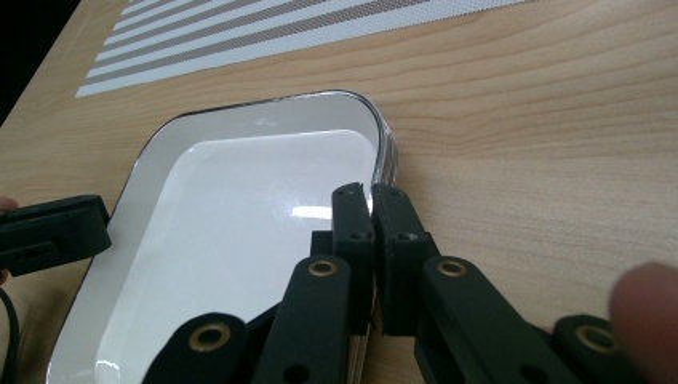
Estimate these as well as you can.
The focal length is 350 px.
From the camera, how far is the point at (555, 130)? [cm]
12.6
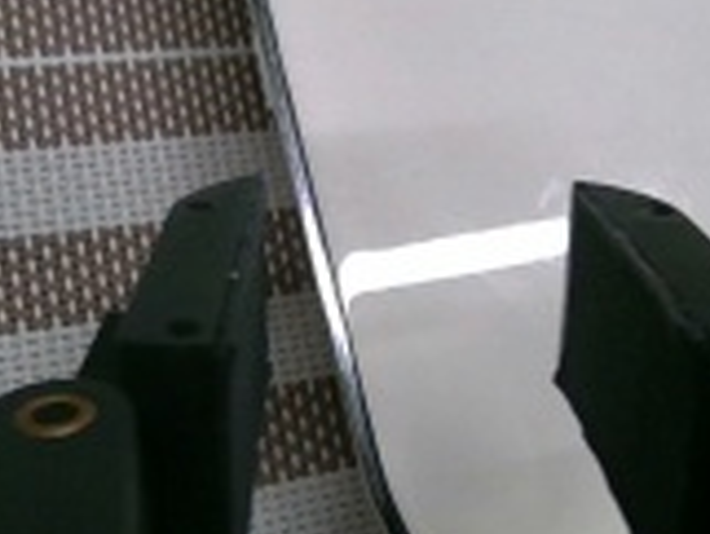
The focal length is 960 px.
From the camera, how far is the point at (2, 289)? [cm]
11.3
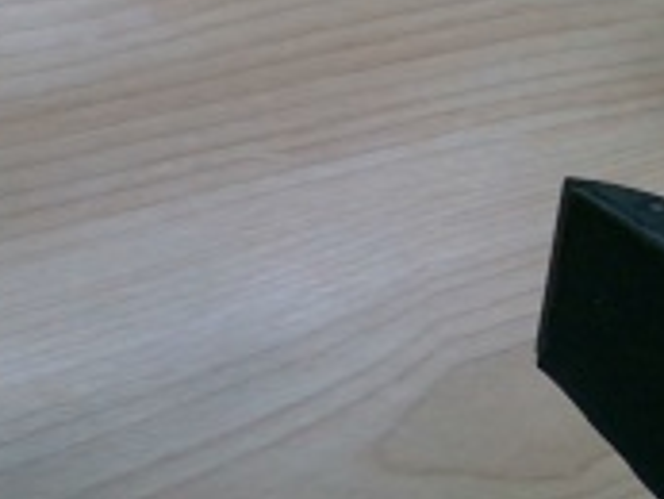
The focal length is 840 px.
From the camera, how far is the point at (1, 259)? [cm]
13.5
